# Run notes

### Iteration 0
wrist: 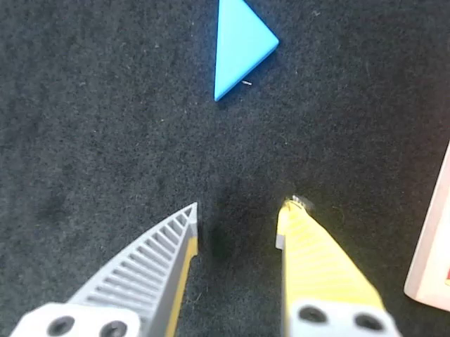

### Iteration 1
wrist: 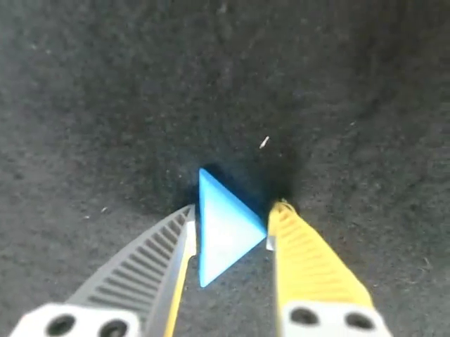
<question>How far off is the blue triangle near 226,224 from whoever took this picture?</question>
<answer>approximately 10.8 cm</answer>
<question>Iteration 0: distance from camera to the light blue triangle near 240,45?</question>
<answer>approximately 13.1 cm</answer>
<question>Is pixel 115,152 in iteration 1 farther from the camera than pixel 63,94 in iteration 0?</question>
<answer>no</answer>
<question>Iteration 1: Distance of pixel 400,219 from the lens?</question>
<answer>approximately 12.5 cm</answer>
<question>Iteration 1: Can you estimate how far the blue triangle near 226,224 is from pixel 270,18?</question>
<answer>approximately 6.5 cm</answer>
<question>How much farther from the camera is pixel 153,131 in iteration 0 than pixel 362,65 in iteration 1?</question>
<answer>4.3 cm</answer>
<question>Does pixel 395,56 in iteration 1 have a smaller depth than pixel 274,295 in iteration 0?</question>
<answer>yes</answer>
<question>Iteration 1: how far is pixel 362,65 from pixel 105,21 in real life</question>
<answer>approximately 7.4 cm</answer>
